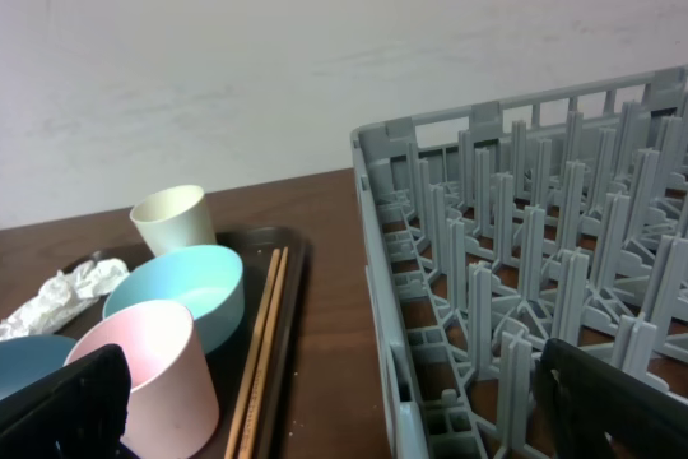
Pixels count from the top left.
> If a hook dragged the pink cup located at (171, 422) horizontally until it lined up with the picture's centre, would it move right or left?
Right.
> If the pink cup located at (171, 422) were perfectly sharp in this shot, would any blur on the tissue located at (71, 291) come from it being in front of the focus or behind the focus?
Behind the focus.
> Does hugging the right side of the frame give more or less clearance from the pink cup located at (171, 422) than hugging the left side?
More.
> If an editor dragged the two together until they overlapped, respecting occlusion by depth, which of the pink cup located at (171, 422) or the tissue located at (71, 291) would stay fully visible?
The pink cup.
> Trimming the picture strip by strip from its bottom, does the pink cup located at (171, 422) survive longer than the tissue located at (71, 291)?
No.
